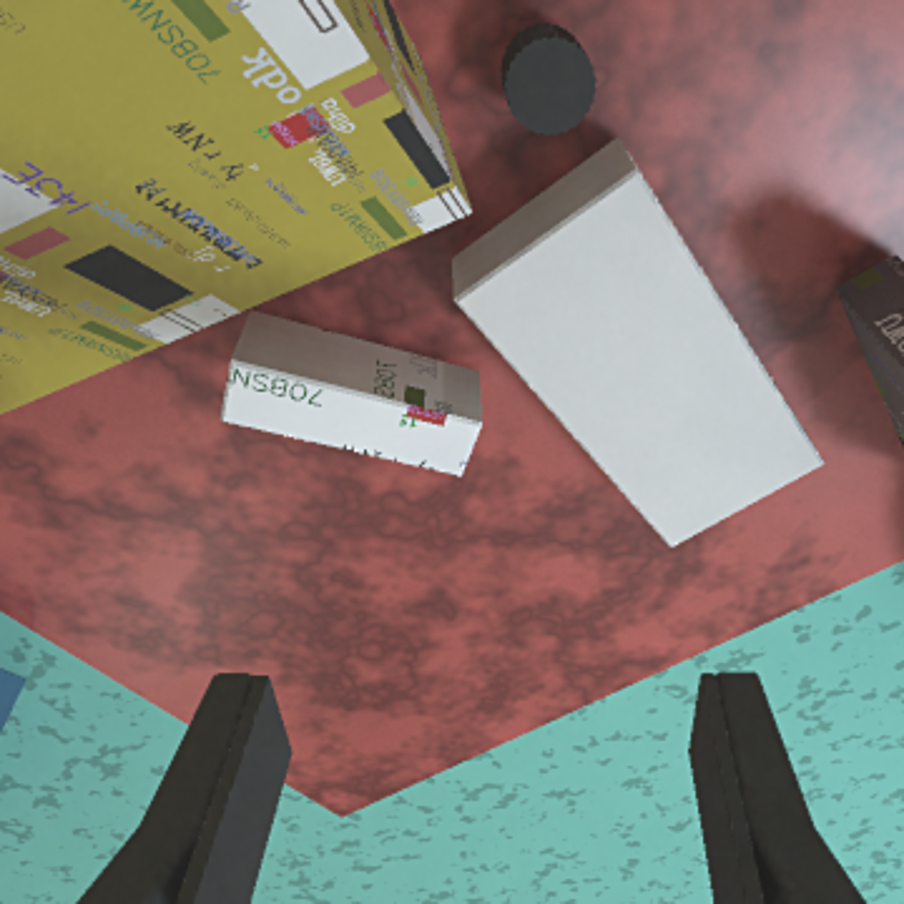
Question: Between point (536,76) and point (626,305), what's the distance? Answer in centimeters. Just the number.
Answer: 4.7

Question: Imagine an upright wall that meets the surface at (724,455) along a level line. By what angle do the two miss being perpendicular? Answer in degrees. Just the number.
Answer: 0

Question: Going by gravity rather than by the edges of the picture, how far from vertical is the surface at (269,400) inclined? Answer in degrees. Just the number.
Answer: 90

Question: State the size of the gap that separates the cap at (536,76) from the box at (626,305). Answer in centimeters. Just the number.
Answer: 1.1

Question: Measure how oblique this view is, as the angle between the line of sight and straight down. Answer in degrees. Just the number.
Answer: 37

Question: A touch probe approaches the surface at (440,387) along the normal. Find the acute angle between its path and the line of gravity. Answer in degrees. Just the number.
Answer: 90

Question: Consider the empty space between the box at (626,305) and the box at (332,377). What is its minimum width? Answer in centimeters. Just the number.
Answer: 1.3

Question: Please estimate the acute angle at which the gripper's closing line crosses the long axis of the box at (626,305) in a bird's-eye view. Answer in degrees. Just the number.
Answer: 55

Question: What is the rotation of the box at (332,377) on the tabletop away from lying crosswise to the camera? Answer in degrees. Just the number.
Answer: 17

